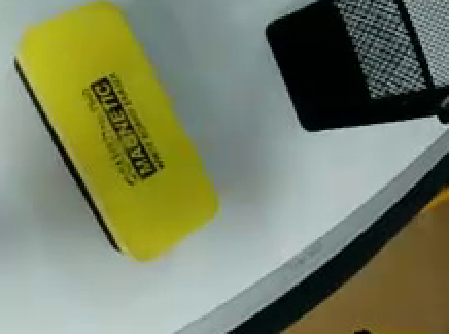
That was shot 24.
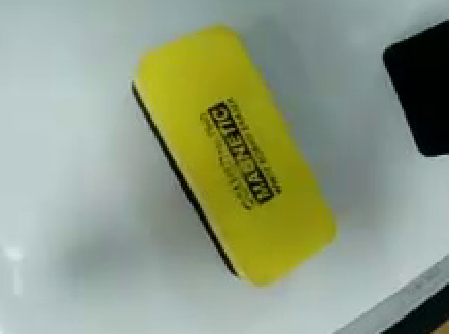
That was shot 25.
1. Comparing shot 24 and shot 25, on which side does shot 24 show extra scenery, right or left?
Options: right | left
right
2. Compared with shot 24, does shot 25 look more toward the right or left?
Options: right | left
left
